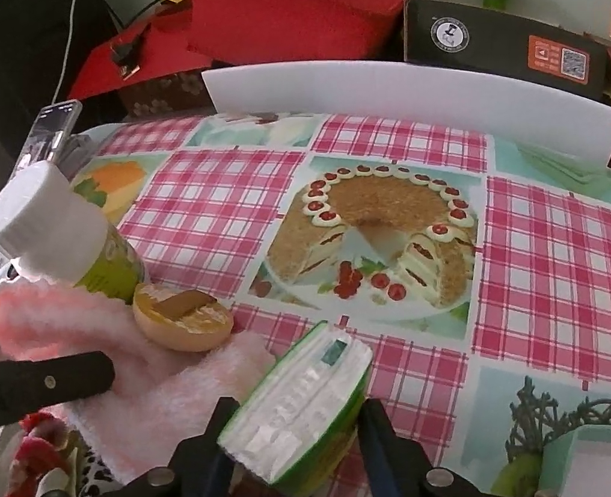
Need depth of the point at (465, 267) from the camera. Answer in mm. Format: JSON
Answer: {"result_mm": 174}
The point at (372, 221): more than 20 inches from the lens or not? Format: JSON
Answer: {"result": false}
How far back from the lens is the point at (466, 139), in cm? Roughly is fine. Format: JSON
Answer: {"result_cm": 23}
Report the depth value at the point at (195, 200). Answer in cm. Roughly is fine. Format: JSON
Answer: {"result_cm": 25}
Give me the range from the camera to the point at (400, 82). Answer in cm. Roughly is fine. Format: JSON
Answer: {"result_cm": 28}
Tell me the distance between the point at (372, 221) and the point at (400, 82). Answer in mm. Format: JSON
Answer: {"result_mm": 152}
